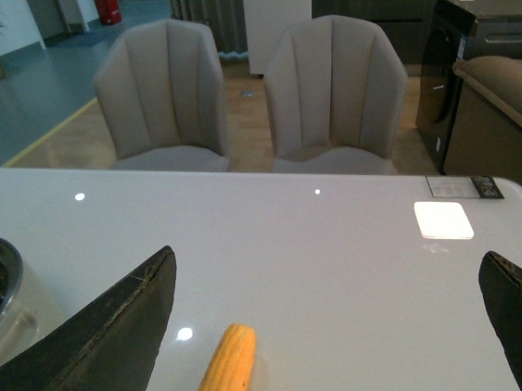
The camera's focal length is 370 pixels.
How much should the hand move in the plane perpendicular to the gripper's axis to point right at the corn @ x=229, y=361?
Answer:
3.1 inches to the left / 11.2 inches down
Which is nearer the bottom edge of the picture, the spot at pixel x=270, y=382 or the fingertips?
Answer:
the spot at pixel x=270, y=382
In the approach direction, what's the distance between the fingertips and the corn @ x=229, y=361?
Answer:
6.2 inches
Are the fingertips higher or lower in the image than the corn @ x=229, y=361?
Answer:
higher
